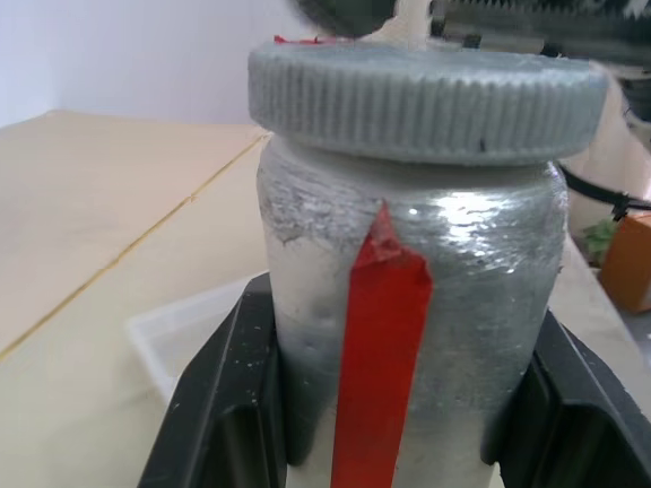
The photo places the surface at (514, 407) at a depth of 0.068 m.
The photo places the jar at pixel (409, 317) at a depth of 0.055 m.
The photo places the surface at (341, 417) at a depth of 0.061 m.
